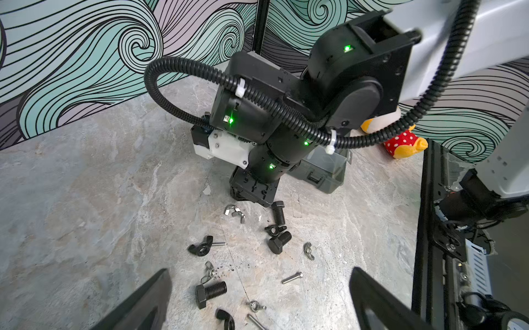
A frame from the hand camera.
[request] In gripper-forward terms, how far away is the thin screw at (298, 275) from the tips?
[reply] 13.2 centimetres or so.
[request] Determine the displacement, expressed in the gripper frame, that brings the fingertips to the black bolt at (204, 293).
[reply] It's 7.5 centimetres to the left, 16.4 centimetres down and 8.8 centimetres forward.
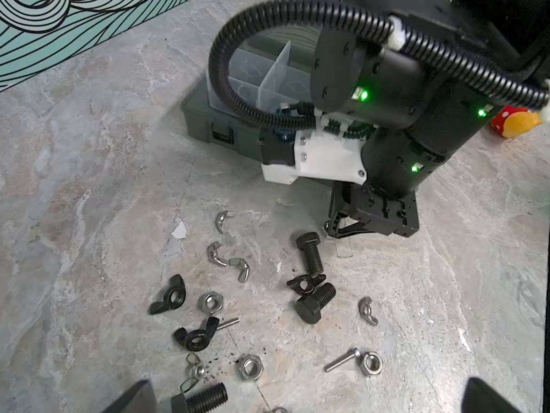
[request] In gripper-forward terms, how far away is the black bolt at (188, 408) from the tips?
[reply] 9.3 centimetres or so.
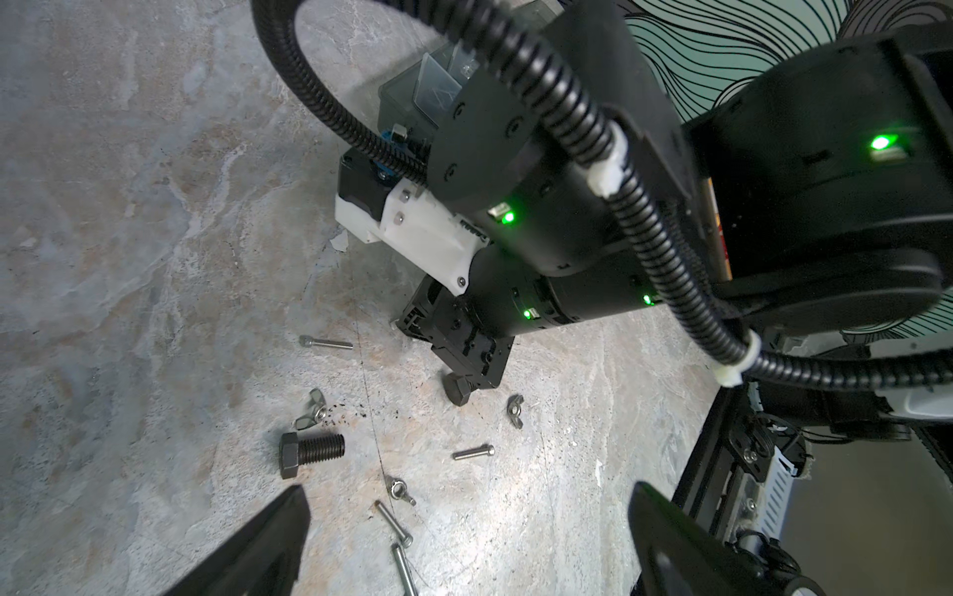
[request] In gripper-forward terms, how far away is the black bolt at (303, 452) from the tips?
[reply] 9.7 centimetres or so.
